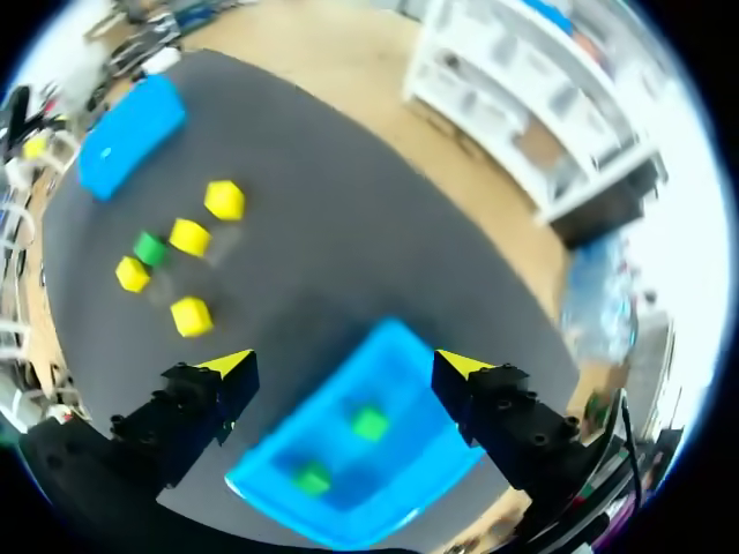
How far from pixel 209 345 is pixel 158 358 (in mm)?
89

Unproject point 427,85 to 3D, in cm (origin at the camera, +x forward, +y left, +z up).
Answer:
(106.5, -41.6, 105.7)

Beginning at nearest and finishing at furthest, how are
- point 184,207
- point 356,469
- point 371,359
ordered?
point 371,359
point 356,469
point 184,207

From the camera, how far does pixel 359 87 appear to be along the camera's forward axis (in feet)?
4.187

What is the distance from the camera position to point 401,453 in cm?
22.0

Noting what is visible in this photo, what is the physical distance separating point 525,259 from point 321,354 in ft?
4.350

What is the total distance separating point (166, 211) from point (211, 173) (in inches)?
3.34

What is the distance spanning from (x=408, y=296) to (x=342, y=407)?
0.142m

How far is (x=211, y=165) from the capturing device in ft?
0.910

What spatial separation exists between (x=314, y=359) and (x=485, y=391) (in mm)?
203

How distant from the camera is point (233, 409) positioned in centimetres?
7.4

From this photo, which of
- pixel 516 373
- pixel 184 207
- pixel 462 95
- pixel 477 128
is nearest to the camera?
pixel 516 373

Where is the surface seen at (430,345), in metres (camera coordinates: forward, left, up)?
(0.254, -0.083, -0.085)

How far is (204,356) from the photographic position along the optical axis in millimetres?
229

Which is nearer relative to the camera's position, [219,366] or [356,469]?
[219,366]

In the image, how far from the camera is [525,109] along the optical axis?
0.849 metres

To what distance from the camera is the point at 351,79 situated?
1292 mm

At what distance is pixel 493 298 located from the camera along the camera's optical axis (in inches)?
10.71

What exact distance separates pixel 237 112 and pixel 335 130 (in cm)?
17.3

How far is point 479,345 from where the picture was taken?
0.851 feet

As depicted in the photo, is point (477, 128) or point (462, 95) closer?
point (462, 95)

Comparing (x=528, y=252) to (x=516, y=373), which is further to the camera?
(x=528, y=252)

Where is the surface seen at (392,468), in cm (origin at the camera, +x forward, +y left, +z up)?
(21.4, -4.3, -23.3)
